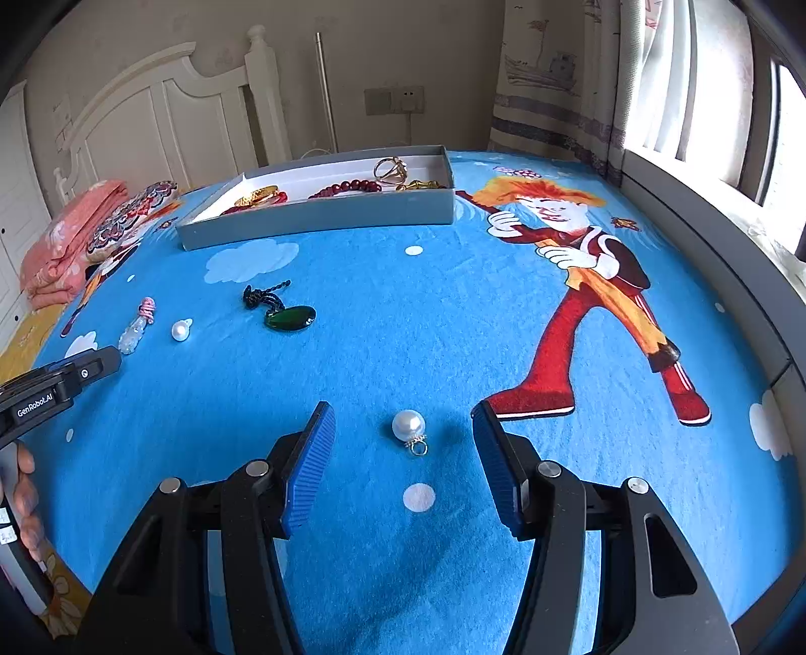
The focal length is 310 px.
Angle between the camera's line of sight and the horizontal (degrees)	46
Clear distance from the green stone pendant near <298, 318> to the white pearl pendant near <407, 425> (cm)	8.3
